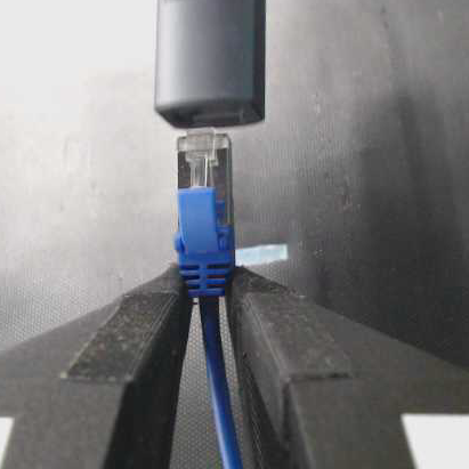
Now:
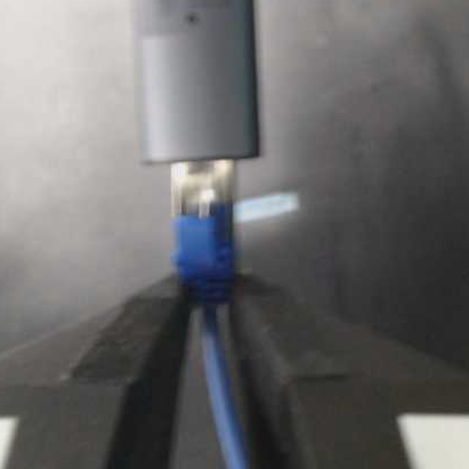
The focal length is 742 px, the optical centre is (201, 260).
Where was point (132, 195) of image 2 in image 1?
[134, 239]
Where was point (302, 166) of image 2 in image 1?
[294, 219]
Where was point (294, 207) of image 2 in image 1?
[284, 256]
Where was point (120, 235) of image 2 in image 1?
[120, 275]
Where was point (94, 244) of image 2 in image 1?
[95, 283]
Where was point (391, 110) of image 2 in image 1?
[378, 172]
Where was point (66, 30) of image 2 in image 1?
[82, 90]
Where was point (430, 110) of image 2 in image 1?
[414, 174]
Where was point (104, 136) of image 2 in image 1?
[111, 185]
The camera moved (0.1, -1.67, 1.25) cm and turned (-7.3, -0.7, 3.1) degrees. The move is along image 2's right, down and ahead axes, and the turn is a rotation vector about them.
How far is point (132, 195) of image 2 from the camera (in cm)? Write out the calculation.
Same point in image 1: (134, 239)
Lens distortion: small
Corrected for the turn = (134, 239) rotated by (7.3, 0.7, -3.1) degrees = (139, 147)
Disparity in y = 147 − 195 = -48 px
Pixels from centre = 147 − 260 = -113 px
Depth = (focal length × move down − pixels from centre × move ahead) ÷ disparity = (742 × (-1.67) − (-113) × 1.25) ÷ (-48) = (-1239.14 − (-141.25)) ÷ (-48) = -1097.89 ÷ (-48) = 22.9 cm
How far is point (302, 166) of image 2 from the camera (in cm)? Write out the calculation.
Same point in image 1: (294, 219)
Lens distortion: small
Corrected for the turn = (294, 219) rotated by (7.3, 0.7, -3.1) degrees = (300, 118)
Disparity in y = 118 − 166 = -48 px
Pixels from centre = 118 − 260 = -142 px
Depth = (focal length × move down − pixels from centre × move ahead) ÷ disparity = (742 × (-1.67) − (-142) × 1.25) ÷ (-48) = (-1239.14 − (-177.5)) ÷ (-48) = -1061.64 ÷ (-48) = 22.1 cm
